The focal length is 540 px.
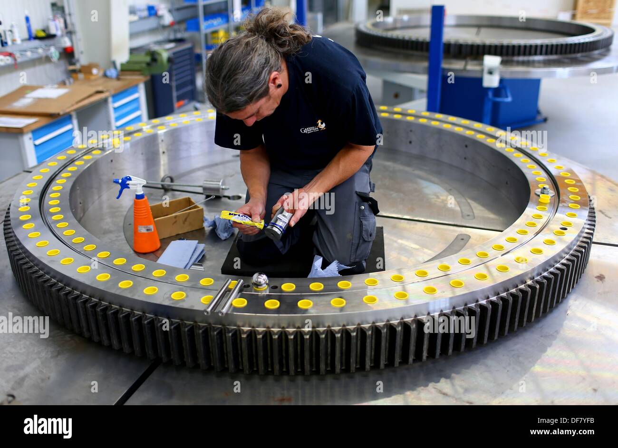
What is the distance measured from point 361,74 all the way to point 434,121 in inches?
44.6

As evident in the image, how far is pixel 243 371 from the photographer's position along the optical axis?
135 centimetres

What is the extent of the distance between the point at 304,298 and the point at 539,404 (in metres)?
0.60

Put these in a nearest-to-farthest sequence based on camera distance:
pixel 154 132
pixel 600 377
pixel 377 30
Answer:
pixel 600 377, pixel 154 132, pixel 377 30

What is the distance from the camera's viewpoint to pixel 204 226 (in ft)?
7.35

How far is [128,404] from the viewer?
1240 millimetres

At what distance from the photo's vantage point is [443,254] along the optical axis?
2.01m

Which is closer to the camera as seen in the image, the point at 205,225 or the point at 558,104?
the point at 205,225

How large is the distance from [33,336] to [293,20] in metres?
1.20

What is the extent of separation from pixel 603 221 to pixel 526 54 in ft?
7.53

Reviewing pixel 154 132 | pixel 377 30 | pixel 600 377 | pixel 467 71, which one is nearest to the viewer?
pixel 600 377

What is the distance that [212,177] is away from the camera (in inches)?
108

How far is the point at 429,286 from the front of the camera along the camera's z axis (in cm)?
140

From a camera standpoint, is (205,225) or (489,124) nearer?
(205,225)

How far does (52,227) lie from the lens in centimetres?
172

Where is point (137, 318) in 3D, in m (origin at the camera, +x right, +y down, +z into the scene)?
(-0.42, 0.23, 1.33)

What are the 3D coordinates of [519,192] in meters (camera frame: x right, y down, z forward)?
(0.86, -0.13, 2.20)

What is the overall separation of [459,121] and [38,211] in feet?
6.35

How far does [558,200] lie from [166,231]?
4.78 feet

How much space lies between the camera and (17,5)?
12.9ft

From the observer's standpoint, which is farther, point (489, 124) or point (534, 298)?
point (489, 124)

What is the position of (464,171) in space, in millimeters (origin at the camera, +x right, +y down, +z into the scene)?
(762, -258, 2648)

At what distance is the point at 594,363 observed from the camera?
4.46 ft
